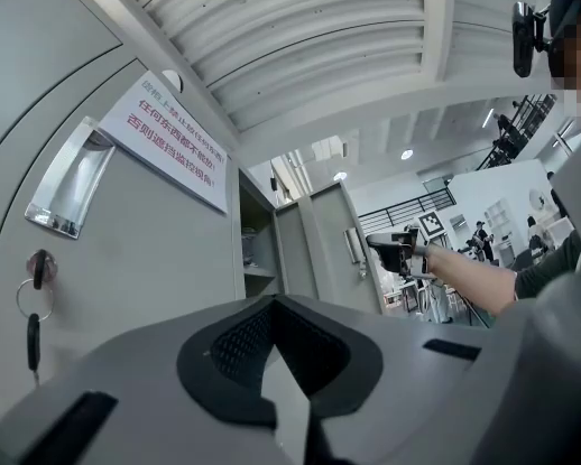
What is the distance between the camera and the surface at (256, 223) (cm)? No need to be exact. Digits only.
61
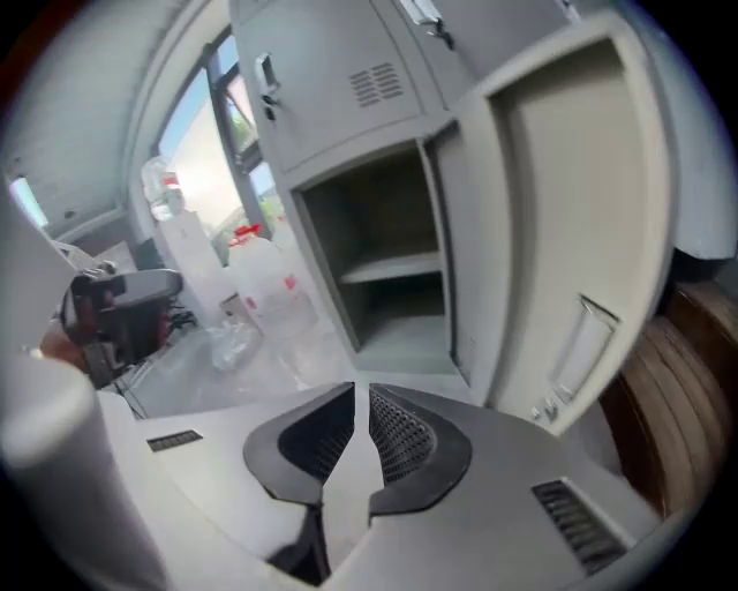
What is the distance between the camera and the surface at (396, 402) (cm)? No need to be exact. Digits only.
8
